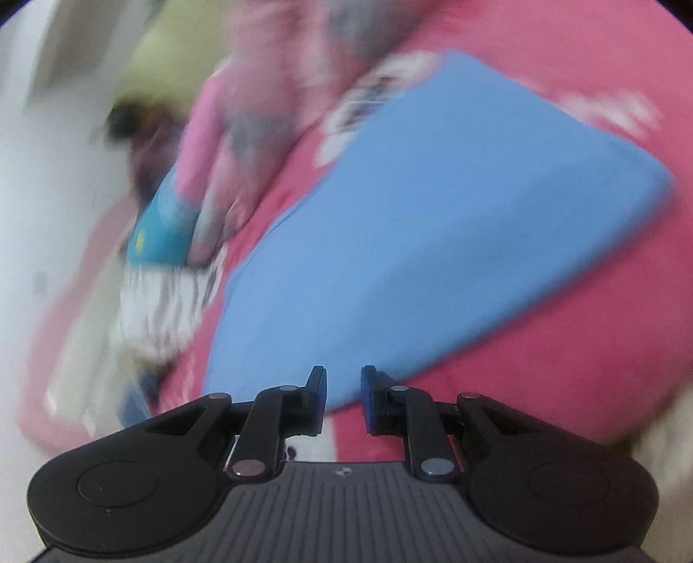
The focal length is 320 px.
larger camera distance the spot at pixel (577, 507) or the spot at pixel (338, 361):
the spot at pixel (338, 361)
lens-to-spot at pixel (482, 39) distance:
228 millimeters
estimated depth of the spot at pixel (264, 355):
312 millimeters
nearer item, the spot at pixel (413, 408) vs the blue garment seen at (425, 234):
the spot at pixel (413, 408)
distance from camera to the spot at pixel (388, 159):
261 millimeters
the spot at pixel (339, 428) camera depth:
205 millimeters
